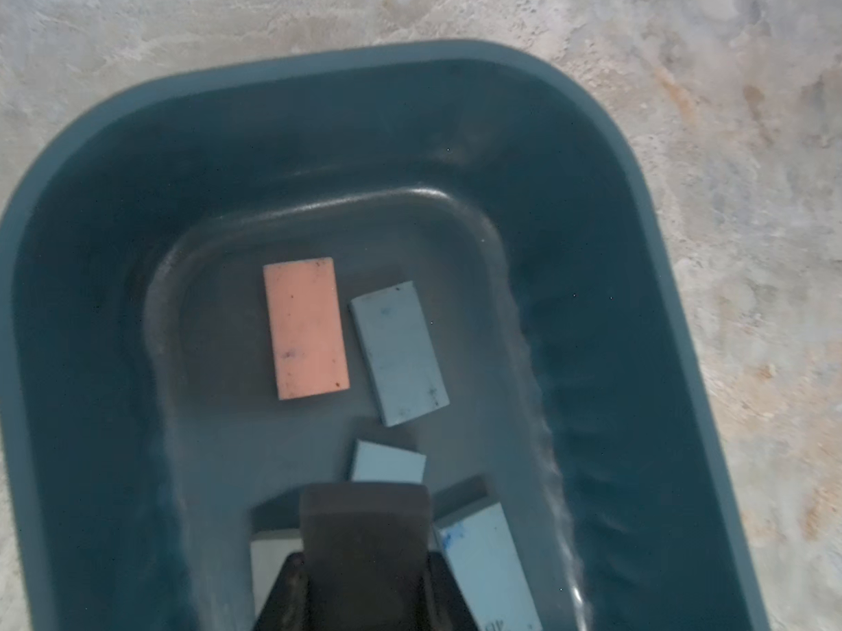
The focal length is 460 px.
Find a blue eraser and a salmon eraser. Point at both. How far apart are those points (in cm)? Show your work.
Blue eraser: pixel (396, 355), depth: about 16.3 cm
Salmon eraser: pixel (306, 326), depth: about 15.8 cm
Difference across the image: about 3.3 cm
Depth difference = 16.3 - 15.8 = 0.5 cm
Distance = sqrt(difference across the image^2 + depth difference^2) = sqrt(3.3^2 + 0.5^2) = 3.3 cm
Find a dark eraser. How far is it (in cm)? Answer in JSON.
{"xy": [361, 518], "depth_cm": 8.8}
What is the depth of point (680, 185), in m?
0.208
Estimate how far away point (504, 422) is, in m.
0.177
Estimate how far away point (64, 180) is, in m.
0.105
